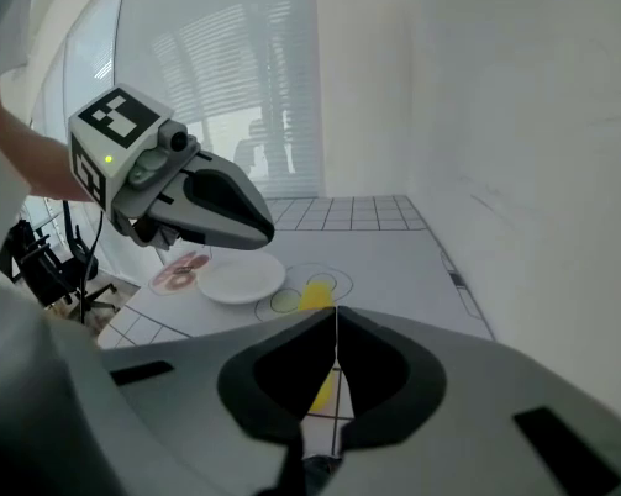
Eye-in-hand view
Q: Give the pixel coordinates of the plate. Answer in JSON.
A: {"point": [240, 279]}
